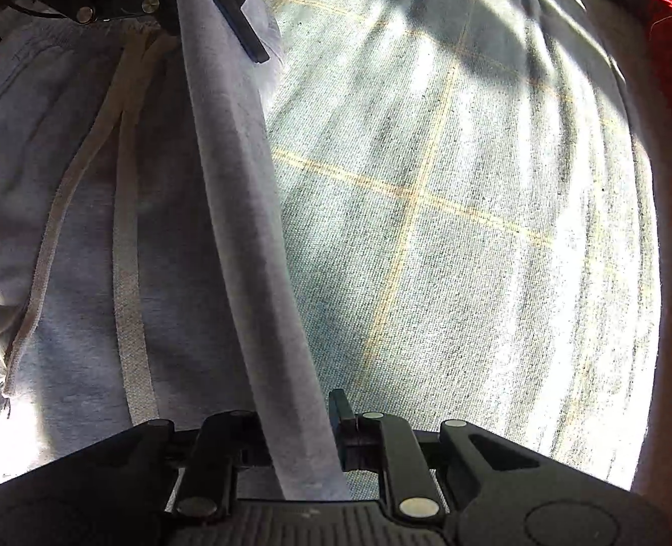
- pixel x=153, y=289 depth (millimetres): 182
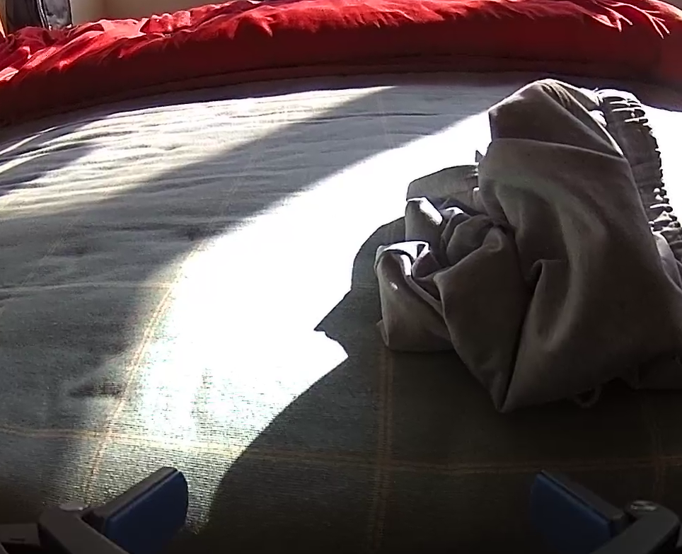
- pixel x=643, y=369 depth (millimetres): 257
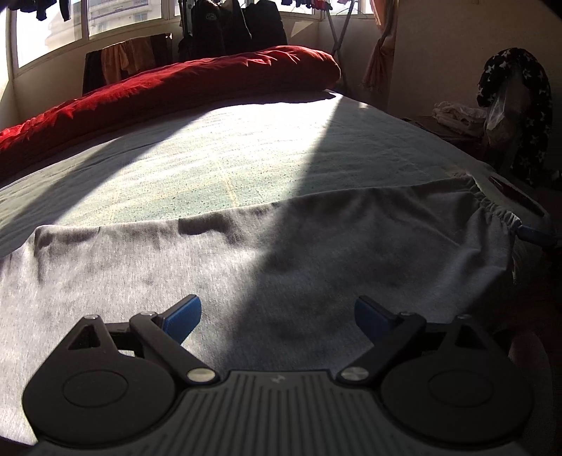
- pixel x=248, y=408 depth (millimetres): 49
